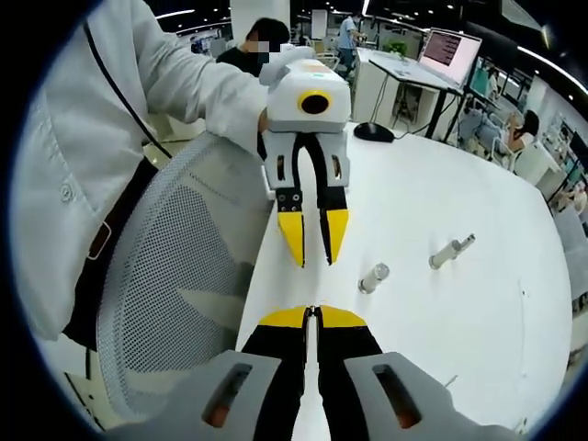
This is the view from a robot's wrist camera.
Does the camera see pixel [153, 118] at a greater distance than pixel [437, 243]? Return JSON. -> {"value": true}
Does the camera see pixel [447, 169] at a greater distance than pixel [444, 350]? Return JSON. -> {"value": true}
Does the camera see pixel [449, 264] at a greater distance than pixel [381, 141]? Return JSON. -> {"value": false}
